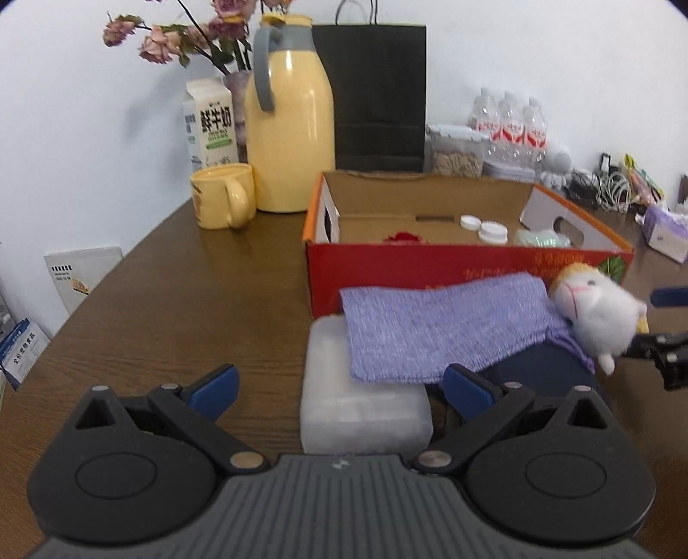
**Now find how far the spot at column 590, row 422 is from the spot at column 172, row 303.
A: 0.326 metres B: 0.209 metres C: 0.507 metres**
A

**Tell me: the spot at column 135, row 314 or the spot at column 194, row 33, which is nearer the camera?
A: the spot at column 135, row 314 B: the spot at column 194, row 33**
A

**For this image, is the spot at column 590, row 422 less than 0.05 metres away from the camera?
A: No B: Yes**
A

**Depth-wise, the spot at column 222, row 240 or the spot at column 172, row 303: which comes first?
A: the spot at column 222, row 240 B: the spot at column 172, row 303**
B

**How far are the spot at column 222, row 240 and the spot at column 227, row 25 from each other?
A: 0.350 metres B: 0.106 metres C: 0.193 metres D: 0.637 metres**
A

